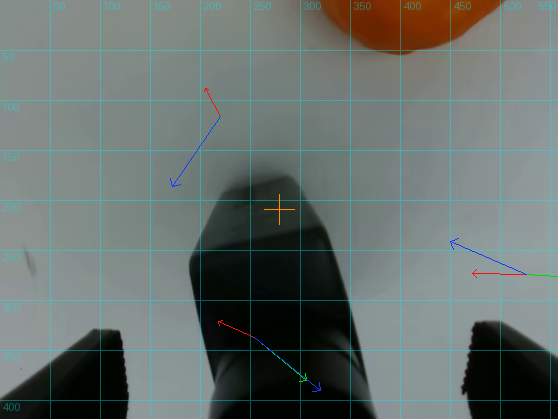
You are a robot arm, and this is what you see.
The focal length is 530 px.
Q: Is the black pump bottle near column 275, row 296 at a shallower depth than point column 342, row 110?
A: Yes.
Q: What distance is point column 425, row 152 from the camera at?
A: 22cm.
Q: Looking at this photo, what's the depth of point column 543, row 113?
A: 22cm.
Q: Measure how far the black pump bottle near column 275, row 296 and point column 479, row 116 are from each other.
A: 14cm.
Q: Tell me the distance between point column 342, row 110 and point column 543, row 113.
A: 8cm.
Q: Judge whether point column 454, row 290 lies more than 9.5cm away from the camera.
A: Yes.
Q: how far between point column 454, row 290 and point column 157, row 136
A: 14cm.
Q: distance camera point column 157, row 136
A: 21cm.
